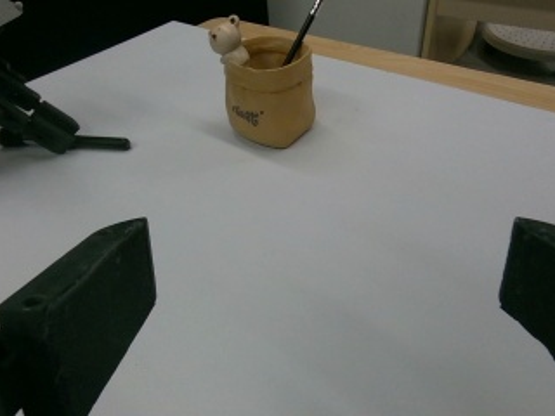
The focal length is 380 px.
From the image, the width of the tan sack-shaped cup at (271, 110) is estimated at 7.5 centimeters.
The tan sack-shaped cup at (271, 110) has a depth from the camera of 32.1 centimeters.
From where the picture was taken, the black pen at (293, 51) is about 32.8 centimeters away.
